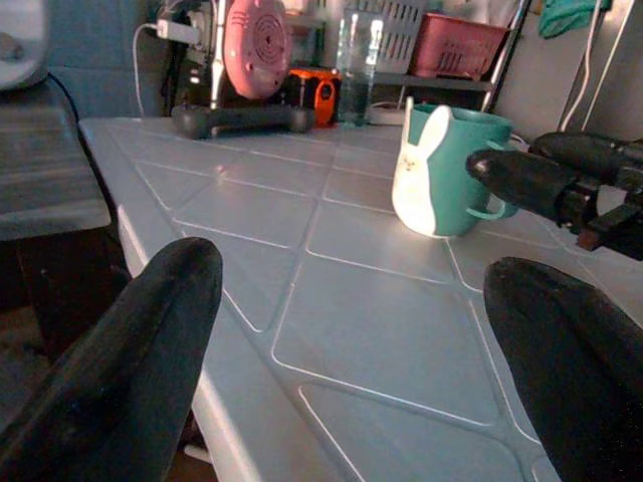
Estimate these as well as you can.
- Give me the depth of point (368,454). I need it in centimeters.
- 15.8 cm.
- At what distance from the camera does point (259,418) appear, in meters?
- 0.169 m.
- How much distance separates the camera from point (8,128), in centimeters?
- 45.9 cm.
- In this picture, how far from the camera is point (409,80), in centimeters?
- 85.5 cm.
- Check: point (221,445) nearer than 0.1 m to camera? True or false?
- False.
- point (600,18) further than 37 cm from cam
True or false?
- True.
